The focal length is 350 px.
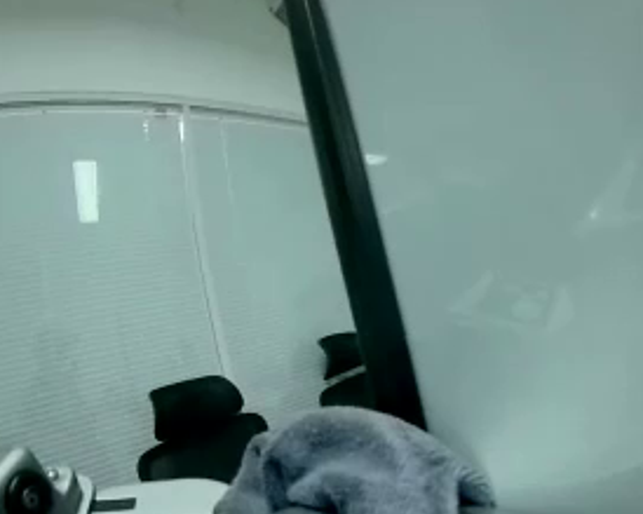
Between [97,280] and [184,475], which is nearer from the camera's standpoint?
[184,475]

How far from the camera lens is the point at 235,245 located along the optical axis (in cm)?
146.9

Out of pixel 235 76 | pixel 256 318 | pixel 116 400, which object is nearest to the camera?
pixel 116 400

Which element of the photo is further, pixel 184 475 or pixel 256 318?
pixel 256 318

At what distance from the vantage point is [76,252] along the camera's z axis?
1162 millimetres

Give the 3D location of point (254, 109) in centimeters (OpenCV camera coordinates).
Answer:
(-32.2, -69.3, 167.4)

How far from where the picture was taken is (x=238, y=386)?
1293 millimetres

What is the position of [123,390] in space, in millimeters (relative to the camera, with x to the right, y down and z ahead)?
(-684, 418, 1095)

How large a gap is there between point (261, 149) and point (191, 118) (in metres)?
0.334

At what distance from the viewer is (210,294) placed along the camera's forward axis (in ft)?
4.442

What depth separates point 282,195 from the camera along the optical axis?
1.648 metres

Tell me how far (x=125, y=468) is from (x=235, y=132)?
4.589 ft

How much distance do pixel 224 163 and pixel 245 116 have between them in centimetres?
28.4

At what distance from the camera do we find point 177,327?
1.256 meters

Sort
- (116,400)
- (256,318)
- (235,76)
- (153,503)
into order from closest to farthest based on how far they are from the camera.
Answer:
(153,503)
(116,400)
(256,318)
(235,76)

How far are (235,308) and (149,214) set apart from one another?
18.97 inches

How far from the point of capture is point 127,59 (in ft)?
4.684

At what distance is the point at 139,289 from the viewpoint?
4.043 ft

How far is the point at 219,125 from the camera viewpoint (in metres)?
1.589

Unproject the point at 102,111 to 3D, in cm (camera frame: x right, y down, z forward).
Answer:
(-87.7, -59.4, 134.1)

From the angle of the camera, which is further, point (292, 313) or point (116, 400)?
point (292, 313)

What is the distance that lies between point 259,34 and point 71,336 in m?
1.660

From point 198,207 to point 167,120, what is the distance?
40.6 centimetres
